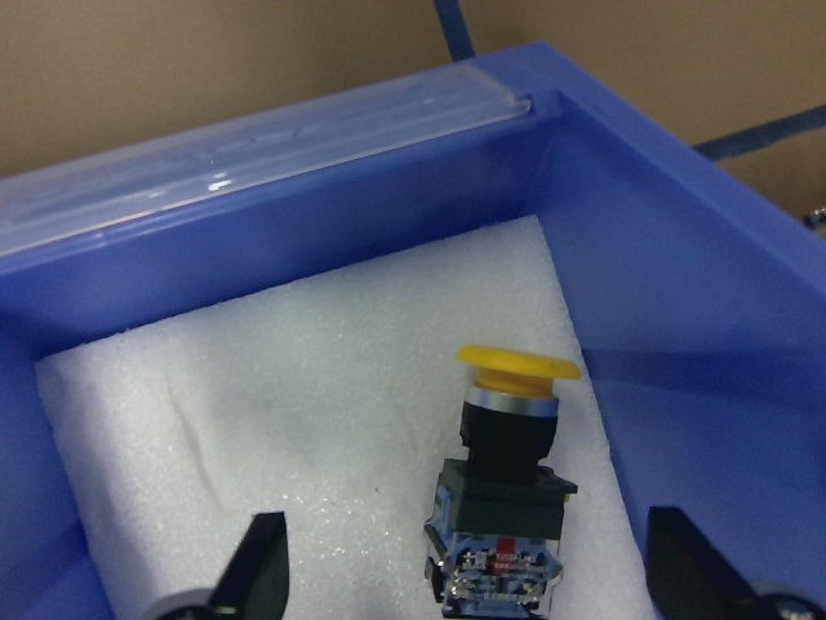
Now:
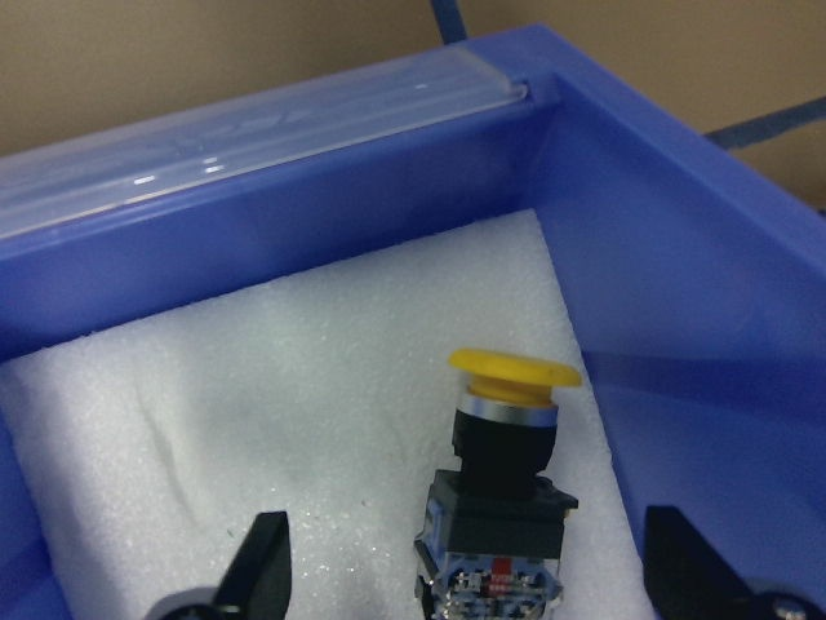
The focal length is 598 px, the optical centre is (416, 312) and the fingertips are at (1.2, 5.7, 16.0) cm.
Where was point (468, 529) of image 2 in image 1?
[474, 511]
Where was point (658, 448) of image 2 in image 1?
[653, 439]
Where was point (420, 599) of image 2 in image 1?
[429, 580]
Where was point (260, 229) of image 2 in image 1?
[279, 235]
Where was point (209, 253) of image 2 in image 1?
[234, 257]
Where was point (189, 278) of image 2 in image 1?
[216, 279]
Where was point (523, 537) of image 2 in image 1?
[526, 520]
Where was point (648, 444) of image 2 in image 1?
[643, 436]
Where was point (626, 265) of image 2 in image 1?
[622, 267]
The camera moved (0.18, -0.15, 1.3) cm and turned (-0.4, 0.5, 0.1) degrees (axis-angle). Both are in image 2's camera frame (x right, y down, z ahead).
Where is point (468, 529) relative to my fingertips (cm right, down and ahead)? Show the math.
Same point in image 1: (474, 511)
Lens distortion: small
Without the rotation = (474, 511) rotated by (0.4, -0.5, -0.1) degrees = (469, 506)
Parallax in y = 506 - 529 = -23 px
Pixels from centre = 506 - 312 = 194 px
Depth = (focal length · move down - pixels from centre · move ahead) / parallax = (598 · (-0.15) - 194 · 1.3) / (-23) = (-89.7 - 252.2) / (-23) = -341.9 / (-23) = 14.9 cm
Right of the camera = (x - centre x) · depth / focal length = (468 - 416) · 14.9 / 598 = 1.3 cm
Down from the camera = (y - centre y) · depth / focal length = (529 - 312) · 14.9 / 598 = 5.4 cm
From the fingertips = (right, down, depth) - fingertips = (1.3, 5.4, 14.9) - (1.2, 5.7, 16.0) = (0.1, -0.3, -1.1) cm
Between the fingers? yes
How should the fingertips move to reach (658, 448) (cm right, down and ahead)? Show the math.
Same point in image 1: (653, 439)
Lens distortion: small
Without the rotation = (653, 439) rotated by (0.4, -0.5, -0.1) degrees = (647, 434)
Parallax in y = 434 - 448 = -14 px
Pixels from centre = 434 - 312 = 122 px
Depth = (focal length · move down - pixels from centre · move ahead) / parallax = (598 · (-0.15) - 122 · 1.3) / (-14) = (-89.7 - 158.6) / (-14) = -248.3 / (-14) = 17.7 cm
Right of the camera = (x - centre x) · depth / focal length = (658 - 416) · 17.7 / 598 = 7.2 cm
Down from the camera = (y - centre y) · depth / focal length = (448 - 312) · 17.7 / 598 = 4.0 cm
From the fingertips = (right, down, depth) - fingertips = (7.2, 4.0, 17.7) - (1.2, 5.7, 16.0) = (6.0, -1.7, 1.7) cm
Between the fingers? no
